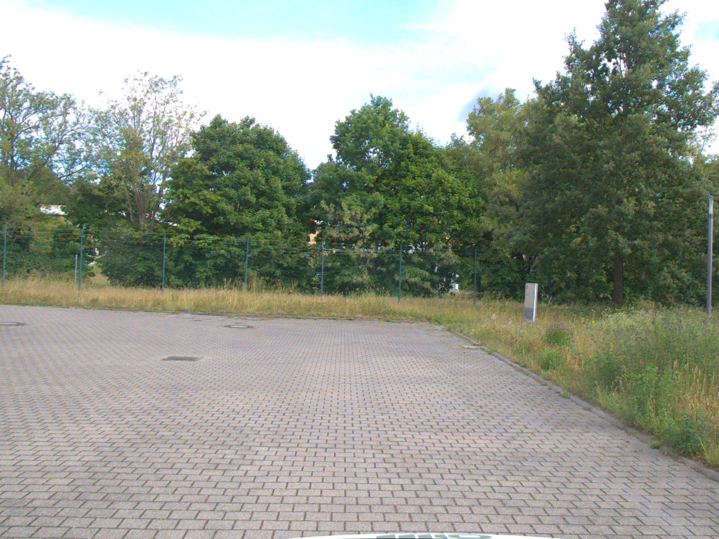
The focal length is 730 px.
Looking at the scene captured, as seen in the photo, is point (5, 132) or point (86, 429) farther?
point (5, 132)

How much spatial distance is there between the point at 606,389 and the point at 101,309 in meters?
17.7

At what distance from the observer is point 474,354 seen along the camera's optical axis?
45.5ft

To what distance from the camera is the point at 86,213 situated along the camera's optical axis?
141 feet

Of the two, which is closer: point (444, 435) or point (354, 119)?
point (444, 435)

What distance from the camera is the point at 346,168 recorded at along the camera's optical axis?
40785 mm

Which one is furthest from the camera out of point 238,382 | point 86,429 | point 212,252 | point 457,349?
point 212,252

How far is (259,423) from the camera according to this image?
7.26 metres

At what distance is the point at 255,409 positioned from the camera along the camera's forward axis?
8.02m

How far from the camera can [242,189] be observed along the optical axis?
40170 mm

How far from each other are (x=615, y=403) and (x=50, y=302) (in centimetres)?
1940

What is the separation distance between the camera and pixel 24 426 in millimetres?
6780

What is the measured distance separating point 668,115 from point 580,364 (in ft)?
56.0

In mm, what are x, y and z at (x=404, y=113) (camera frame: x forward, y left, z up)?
(44079, -2717, 9068)

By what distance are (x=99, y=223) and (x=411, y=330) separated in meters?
28.5

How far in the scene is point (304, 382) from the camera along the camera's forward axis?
10.3 meters

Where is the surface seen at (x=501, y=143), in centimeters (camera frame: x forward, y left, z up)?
(4139, -817, 694)

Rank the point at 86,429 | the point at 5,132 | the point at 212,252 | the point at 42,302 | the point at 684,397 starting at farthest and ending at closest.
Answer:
1. the point at 5,132
2. the point at 212,252
3. the point at 42,302
4. the point at 684,397
5. the point at 86,429

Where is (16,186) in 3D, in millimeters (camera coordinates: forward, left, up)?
(43525, 20070, 4632)

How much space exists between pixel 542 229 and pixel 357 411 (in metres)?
19.6

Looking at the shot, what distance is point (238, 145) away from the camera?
41698mm

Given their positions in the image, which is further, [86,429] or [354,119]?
[354,119]

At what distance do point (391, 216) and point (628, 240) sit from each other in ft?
58.8
